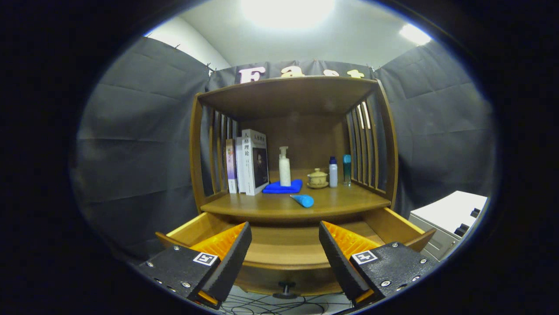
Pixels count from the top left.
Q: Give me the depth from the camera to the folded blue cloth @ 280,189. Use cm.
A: 51 centimetres
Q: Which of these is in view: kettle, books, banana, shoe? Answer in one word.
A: Books
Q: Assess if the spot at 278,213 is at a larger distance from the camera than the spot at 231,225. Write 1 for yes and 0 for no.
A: 0
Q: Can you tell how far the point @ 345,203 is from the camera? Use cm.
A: 34 centimetres
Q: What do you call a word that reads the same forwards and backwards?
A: A palindrome
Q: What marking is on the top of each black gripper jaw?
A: Each one has a square black-and-white marker on it.
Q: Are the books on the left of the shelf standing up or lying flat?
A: The books are standing upright.
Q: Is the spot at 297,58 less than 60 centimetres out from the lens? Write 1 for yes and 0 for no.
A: 0
